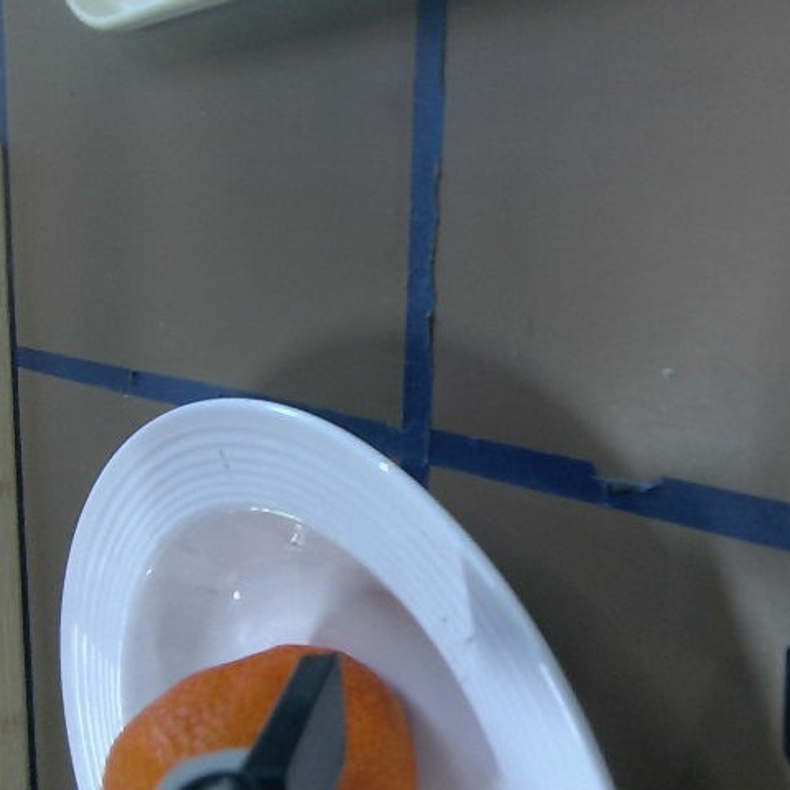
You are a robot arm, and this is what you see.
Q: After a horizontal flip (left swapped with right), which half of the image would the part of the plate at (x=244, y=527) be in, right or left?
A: Right
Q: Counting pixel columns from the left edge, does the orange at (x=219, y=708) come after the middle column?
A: No
